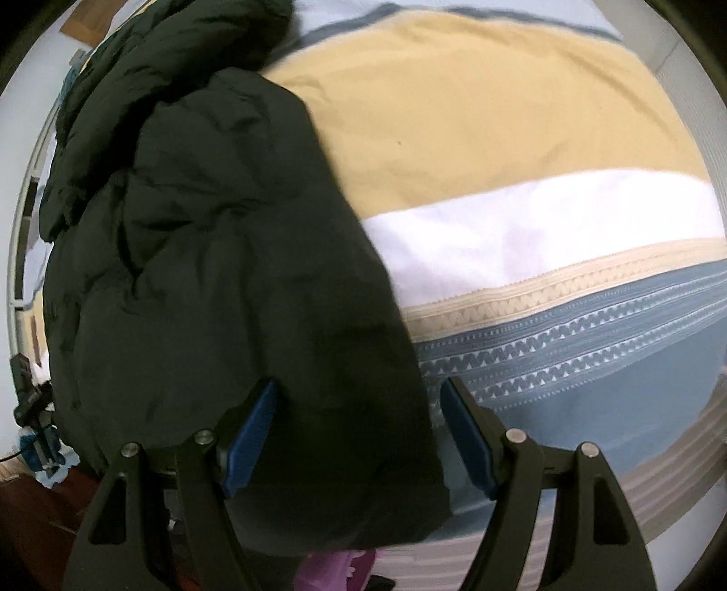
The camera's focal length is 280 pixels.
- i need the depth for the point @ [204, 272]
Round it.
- roughly 14 cm
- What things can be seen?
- A dark piece of cloth, a striped bed cover, black gripper fingers, and something pink at the bottom edge.
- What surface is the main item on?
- A striped fabric cover, likely on a bed
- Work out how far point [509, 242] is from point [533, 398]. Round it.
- roughly 9 cm
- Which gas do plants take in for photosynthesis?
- Carbon dioxide
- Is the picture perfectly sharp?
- No, it's a bit soft
